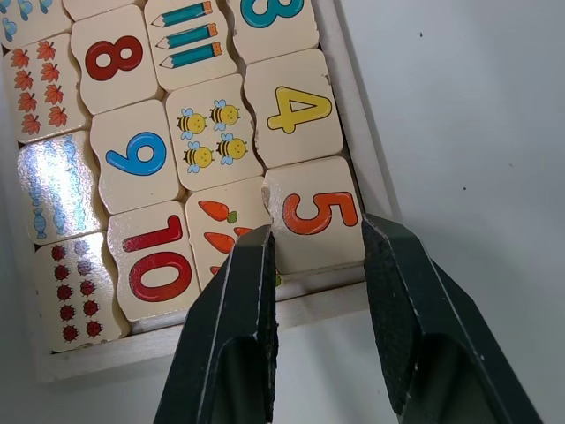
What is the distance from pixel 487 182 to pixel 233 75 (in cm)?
8.9

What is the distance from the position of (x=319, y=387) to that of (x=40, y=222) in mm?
111

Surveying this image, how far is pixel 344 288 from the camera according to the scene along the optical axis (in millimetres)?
108

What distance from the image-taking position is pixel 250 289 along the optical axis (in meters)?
0.070

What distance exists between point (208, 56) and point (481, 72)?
9.0 centimetres

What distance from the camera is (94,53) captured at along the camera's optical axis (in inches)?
4.75

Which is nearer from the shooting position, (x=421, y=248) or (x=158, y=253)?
(x=421, y=248)

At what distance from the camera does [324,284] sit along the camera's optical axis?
11.0 centimetres

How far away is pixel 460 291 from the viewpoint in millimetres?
66

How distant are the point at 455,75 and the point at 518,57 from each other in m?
0.020

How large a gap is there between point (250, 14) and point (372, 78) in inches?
1.83

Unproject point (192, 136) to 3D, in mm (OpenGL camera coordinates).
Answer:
(-30, 24, -114)

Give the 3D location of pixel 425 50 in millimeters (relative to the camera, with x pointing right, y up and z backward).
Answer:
(47, 52, -112)

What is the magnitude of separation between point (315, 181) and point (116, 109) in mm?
74

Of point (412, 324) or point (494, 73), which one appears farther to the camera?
point (494, 73)

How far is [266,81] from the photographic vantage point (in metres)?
0.113

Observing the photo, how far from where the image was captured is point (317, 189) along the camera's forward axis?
10.6 centimetres

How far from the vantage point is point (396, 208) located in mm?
109

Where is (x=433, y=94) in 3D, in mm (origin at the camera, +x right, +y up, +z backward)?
(49, 37, -111)

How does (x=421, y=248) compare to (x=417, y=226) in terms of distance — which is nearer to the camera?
(x=421, y=248)

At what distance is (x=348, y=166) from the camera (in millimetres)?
112
